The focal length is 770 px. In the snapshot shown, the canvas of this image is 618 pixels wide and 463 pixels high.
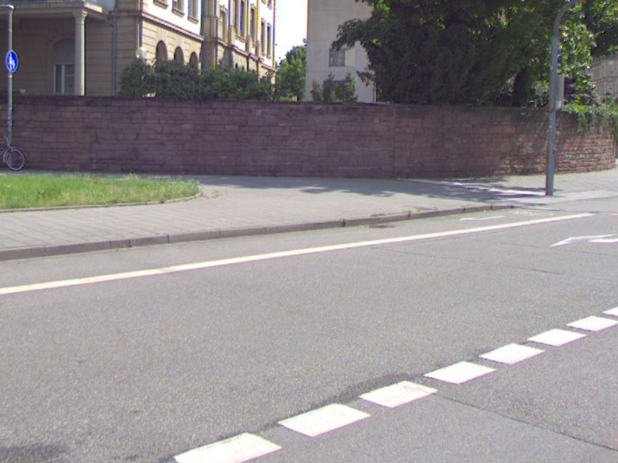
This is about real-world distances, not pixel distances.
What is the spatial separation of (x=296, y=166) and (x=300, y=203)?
27.4 feet

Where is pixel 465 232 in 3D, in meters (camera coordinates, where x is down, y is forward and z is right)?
(-0.01, 13.02, 2.46)

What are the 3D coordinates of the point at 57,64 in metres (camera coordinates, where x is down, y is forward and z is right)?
(-7.50, 34.51, -11.74)

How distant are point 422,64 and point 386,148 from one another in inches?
110

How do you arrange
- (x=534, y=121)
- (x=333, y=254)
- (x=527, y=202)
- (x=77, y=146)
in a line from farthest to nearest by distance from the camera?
(x=534, y=121) > (x=77, y=146) > (x=527, y=202) > (x=333, y=254)

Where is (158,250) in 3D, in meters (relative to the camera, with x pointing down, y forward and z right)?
(0.26, 10.13, -1.99)

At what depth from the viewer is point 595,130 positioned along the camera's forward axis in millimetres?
32489

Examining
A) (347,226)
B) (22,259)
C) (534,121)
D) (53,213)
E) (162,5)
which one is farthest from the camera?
(162,5)

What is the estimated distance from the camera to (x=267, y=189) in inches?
717

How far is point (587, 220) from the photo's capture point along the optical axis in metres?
15.5

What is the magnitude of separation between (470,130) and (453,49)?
359cm

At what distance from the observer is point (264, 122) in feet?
76.0

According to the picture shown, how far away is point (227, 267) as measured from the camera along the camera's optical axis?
29.5ft

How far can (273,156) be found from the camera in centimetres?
2340

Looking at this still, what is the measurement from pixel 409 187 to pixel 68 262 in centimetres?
1372

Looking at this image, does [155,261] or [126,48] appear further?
[126,48]

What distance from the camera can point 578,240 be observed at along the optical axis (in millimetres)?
12284

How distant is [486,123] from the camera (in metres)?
27.2

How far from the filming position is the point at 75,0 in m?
30.4

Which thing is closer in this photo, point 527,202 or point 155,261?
point 155,261

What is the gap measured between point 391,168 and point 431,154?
5.20 feet

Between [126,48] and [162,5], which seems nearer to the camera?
[126,48]

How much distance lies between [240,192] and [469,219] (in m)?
4.88
